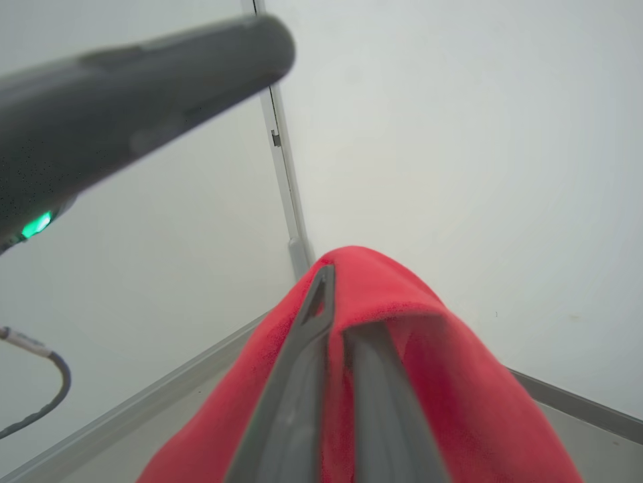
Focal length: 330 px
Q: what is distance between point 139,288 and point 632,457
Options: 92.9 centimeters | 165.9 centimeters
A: 92.9 centimeters
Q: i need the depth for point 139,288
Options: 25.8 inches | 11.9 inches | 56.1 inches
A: 25.8 inches
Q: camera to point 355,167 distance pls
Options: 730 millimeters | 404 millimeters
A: 730 millimeters
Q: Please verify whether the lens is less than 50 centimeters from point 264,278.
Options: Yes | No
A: No
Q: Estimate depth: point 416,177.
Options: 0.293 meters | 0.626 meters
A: 0.626 meters
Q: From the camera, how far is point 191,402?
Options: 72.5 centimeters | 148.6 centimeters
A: 72.5 centimeters
